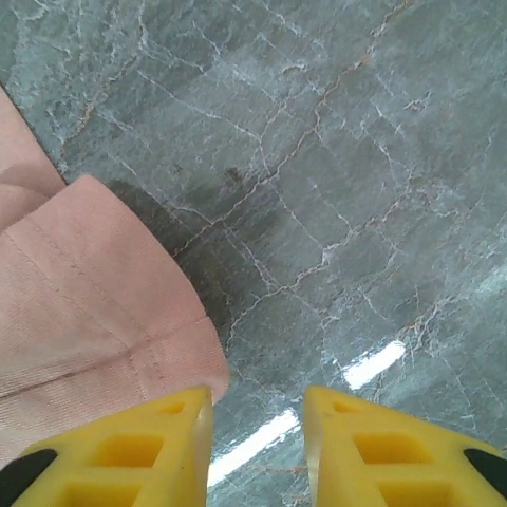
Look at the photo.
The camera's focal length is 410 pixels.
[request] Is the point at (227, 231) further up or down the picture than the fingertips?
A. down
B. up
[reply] B.
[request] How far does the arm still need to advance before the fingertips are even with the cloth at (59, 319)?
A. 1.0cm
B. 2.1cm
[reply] B.
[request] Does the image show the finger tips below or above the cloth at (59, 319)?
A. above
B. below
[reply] B.
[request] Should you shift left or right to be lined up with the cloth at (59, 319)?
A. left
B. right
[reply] A.
